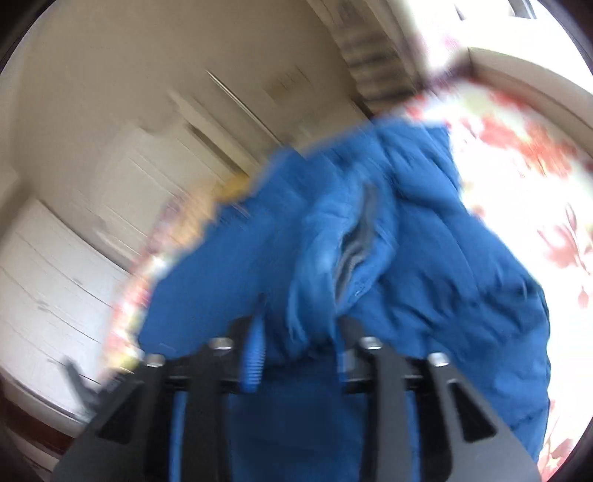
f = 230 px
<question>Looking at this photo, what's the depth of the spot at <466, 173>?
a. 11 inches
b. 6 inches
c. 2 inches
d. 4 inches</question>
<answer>b. 6 inches</answer>
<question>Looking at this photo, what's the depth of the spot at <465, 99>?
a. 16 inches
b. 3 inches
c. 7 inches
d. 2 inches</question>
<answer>c. 7 inches</answer>
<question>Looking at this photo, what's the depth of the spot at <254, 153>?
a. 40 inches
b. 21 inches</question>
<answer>a. 40 inches</answer>
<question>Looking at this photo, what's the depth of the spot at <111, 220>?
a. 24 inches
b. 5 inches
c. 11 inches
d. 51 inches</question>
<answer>d. 51 inches</answer>
